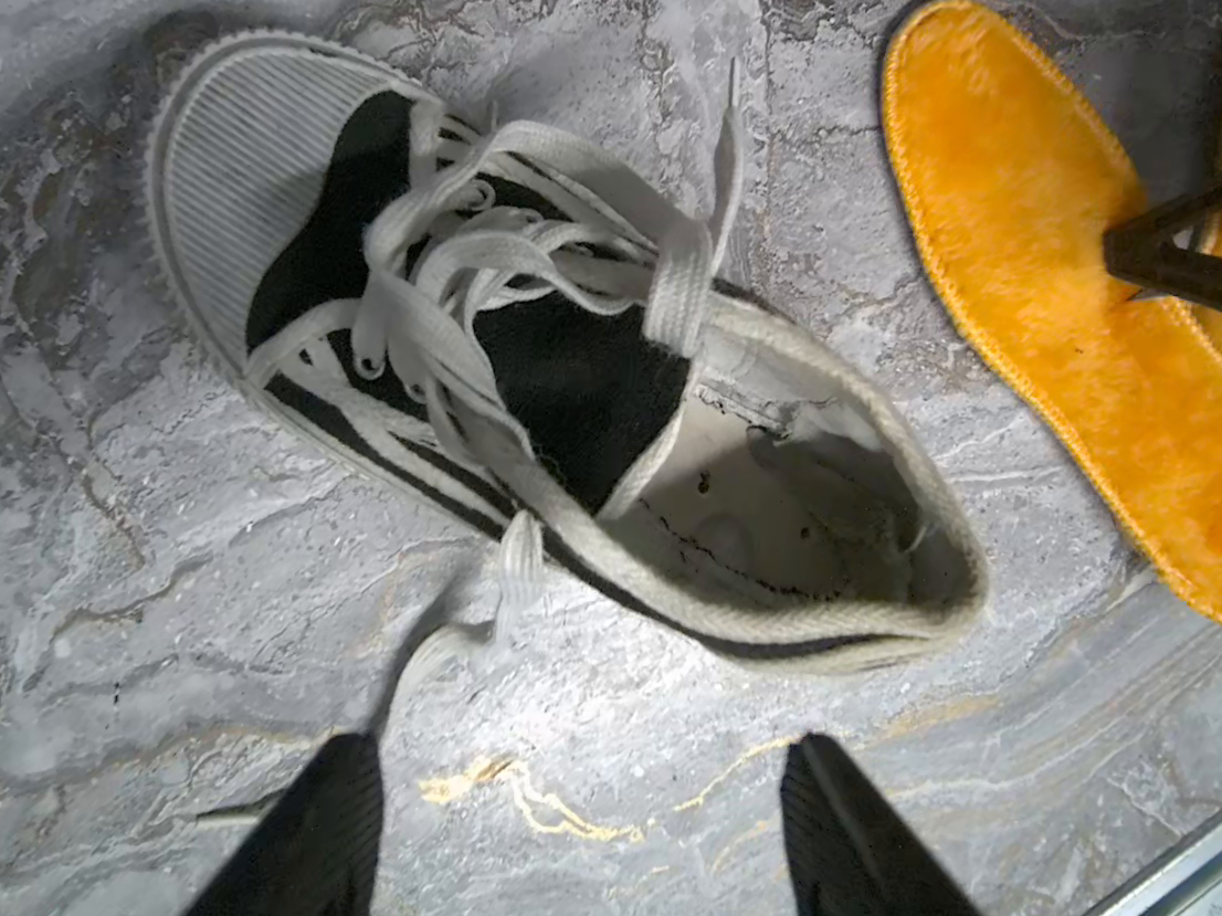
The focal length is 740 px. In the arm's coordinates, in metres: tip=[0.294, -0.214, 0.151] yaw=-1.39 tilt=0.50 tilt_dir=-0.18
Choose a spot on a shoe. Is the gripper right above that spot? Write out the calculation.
Shoe: at (460, 298)
Where the gripper would land: (527, 609)
Offset right in the image ≈ -0.014 m
Offset up in the image ≈ 0.063 m
Image right, in the arm's axes = (cos(yaw), sin(yaw)) = (cos(-1.39), sin(-1.39)) = (0.180, -0.984)
Image up, in the arm's axes = (-sin(yaw), cos(yaw)) = (0.984, 0.180)
Move = offset right × image right + offset up × image up = -0.014 × (0.180, -0.984) + 0.063 × (0.984, 0.180) = (0.059, 0.025) m
New position = tip + move = (0.294, -0.214) + (0.059, 0.025) = (0.353, -0.189) m
Length of the move = √(0.059² + 0.025²) = 0.064 m
Lined up (within 0.02 m)? 0.064 ≥ 0.02, so no
